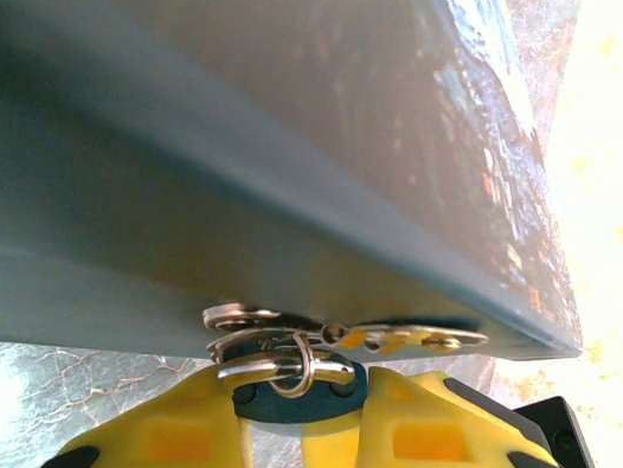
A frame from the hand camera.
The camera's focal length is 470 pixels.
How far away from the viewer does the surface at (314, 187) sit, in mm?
Its depth is about 46 millimetres.
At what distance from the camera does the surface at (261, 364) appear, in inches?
3.1 inches, roughly.
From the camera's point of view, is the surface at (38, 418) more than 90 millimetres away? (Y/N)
Y
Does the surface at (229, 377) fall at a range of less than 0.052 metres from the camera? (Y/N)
N
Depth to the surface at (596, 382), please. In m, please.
It's 0.549 metres away.
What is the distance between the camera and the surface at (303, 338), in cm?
Somewhere near 8.1 centimetres.
